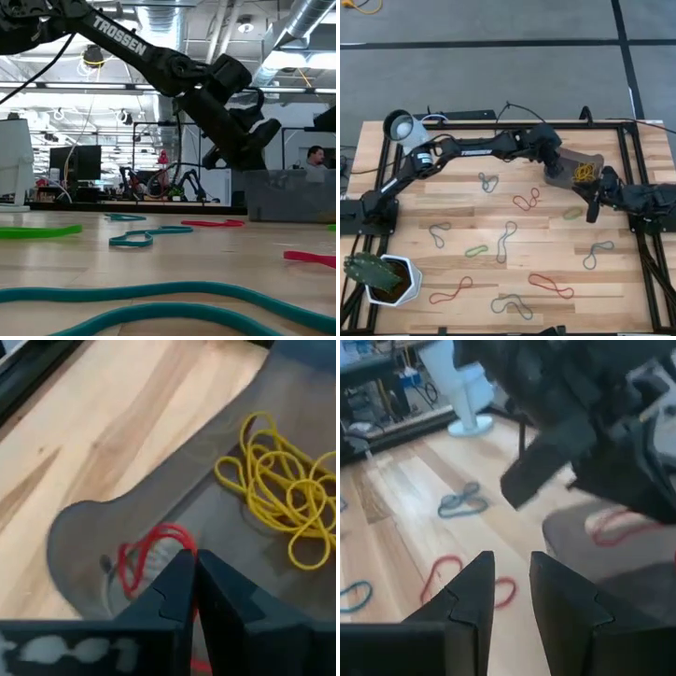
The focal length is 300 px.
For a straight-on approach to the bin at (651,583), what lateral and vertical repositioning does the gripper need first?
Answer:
13.2 centimeters to the right; 9.5 centimeters down
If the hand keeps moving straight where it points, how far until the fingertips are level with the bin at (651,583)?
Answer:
about 12.4 centimeters
